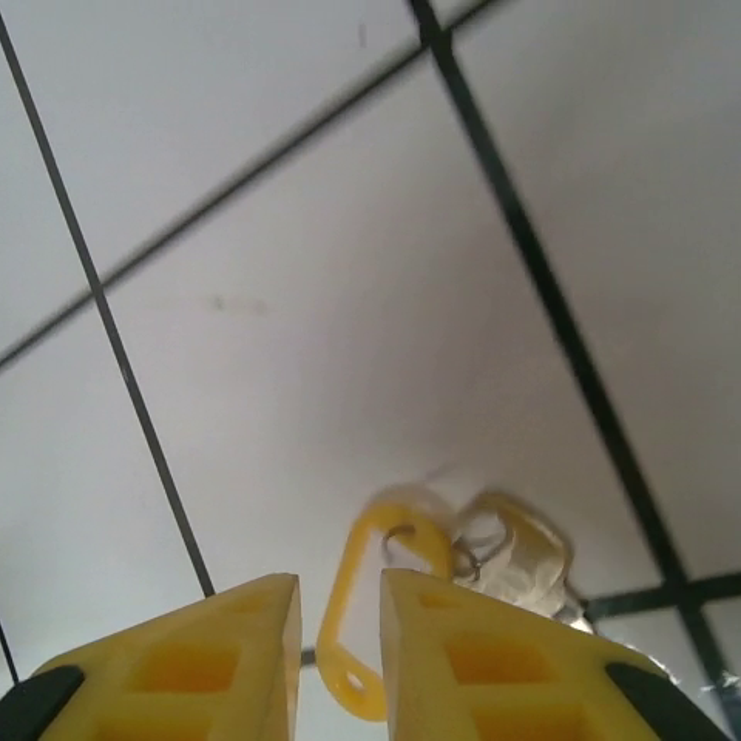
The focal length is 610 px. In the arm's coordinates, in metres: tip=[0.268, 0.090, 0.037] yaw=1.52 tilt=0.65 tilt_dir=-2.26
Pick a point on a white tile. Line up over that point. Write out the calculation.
White tile: pixel (158, 93)
Going straight down, the gripper lands at: (417, 542)
Gap right in the picture ~ -0.061 m
Gap up in the picture ~ 0.095 m
Picture right, in the arm's axes = (cos(yaw), sin(yaw)) = (cos(1.52), sin(1.52)) = (0.051, 0.999)
Picture up, in the arm's axes = (-sin(yaw), cos(yaw)) = (-0.999, 0.051)
Move = gap right * picture right + gap up * picture up = -0.061 * (0.051, 0.999) + 0.095 * (-0.999, 0.051) = (-0.098, -0.056) m
Goal = tip + move = (0.268, 0.090) + (-0.098, -0.056) = (0.170, 0.034) m
Length of the move = sqrt((-0.098)**2 + (-0.056)**2) = 0.113 m
Lined up to begin with (within 0.02 m)? 0.113 >= 0.02, so no
